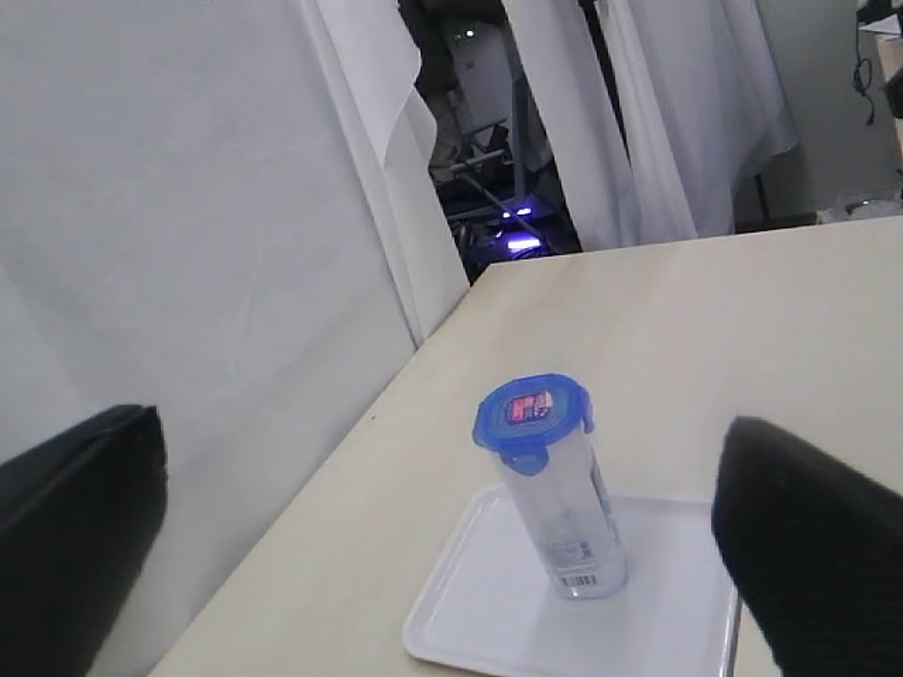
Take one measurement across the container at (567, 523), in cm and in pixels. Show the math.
True span ≈ 18.8 cm
Edges: (522, 378), (571, 598)
Apparent span = sqrt((571 - 522)^2 + (598 - 378)^2) = 225 px
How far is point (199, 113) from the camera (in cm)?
77.4
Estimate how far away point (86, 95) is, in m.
0.67
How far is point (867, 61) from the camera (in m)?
2.04
